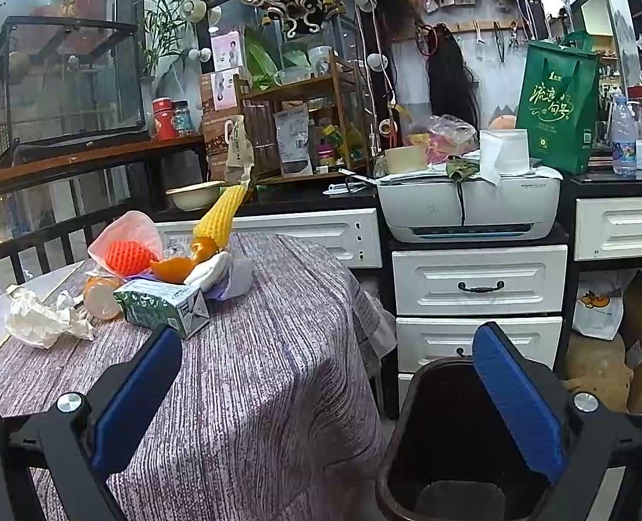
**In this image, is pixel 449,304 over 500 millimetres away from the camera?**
yes

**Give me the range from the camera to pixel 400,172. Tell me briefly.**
The image puts pixel 400,172 at a depth of 819 millimetres.

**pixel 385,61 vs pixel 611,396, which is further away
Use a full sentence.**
Between pixel 385,61 and pixel 611,396, the object deeper in the scene is pixel 385,61.

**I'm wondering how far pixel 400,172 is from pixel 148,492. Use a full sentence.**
Measured point to point, pixel 148,492 and pixel 400,172 are 793 millimetres apart.

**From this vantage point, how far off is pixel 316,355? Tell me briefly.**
Pixel 316,355 has a depth from the camera of 313 millimetres.

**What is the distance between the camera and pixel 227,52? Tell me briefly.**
Pixel 227,52 is at a depth of 1169 millimetres.

